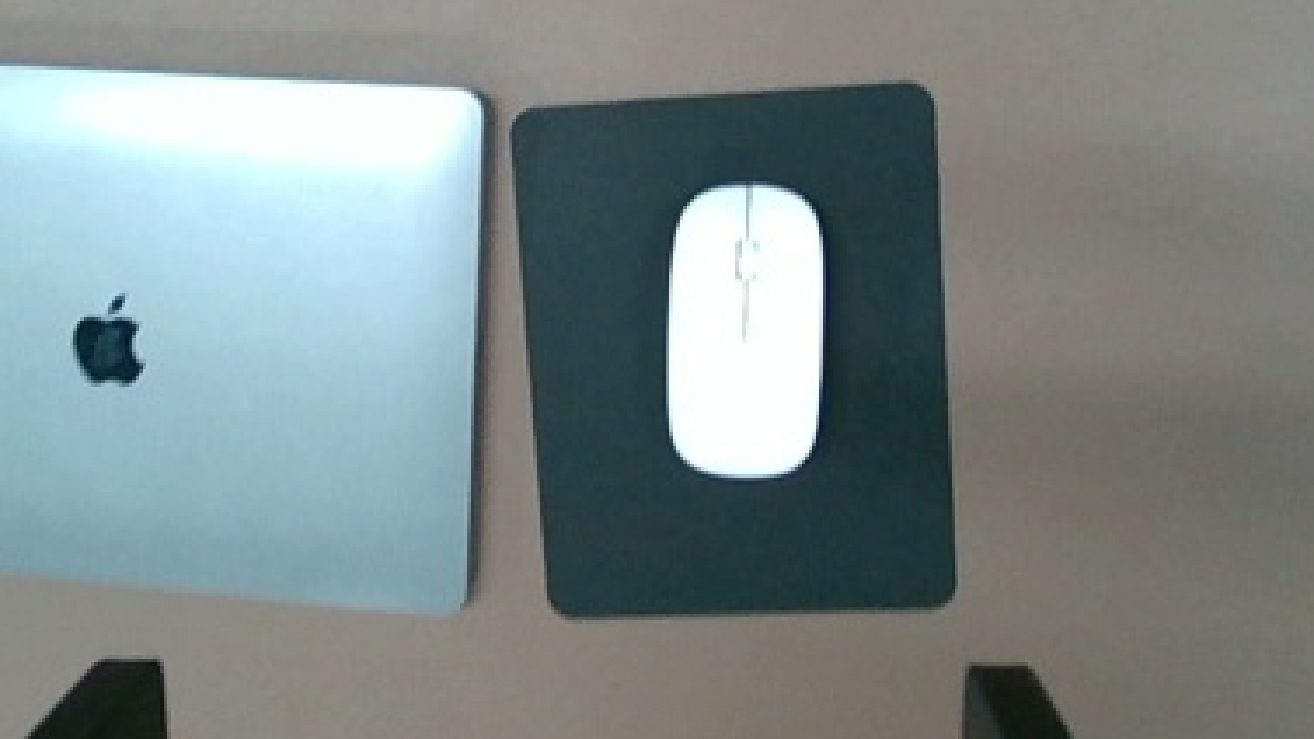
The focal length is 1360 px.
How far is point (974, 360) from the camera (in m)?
0.527
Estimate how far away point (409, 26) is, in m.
0.531
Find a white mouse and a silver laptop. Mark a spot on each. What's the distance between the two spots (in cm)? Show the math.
White mouse: at (751, 242), depth ~ 51.2 cm
Silver laptop: at (130, 329), depth ~ 54.7 cm
Gap in the image plane ~ 25.1 cm
Depth gap = 54.7 - 51.2 = 3.5 cm
Distance = sqrt(gap in the image plane**2 + depth gap**2) = sqrt(25.1**2 + 3.5**2) = 25.3 cm
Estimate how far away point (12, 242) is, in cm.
54.8
